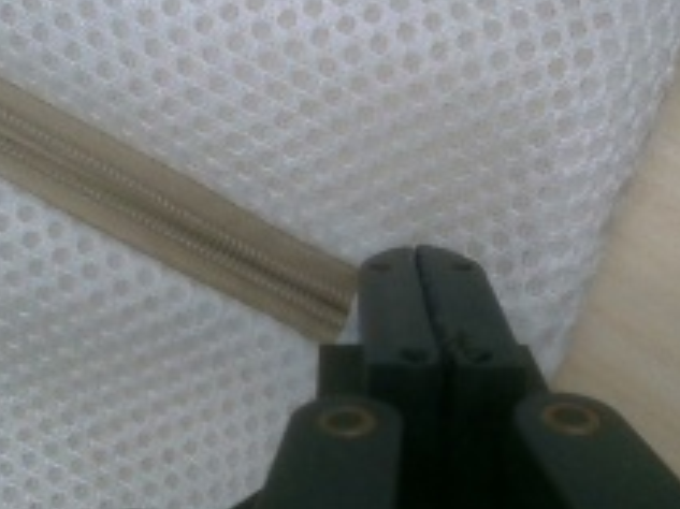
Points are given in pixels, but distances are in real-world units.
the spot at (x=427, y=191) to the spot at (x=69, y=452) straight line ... 7 cm
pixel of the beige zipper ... (x=8, y=143)
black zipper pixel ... can't see any black zipper
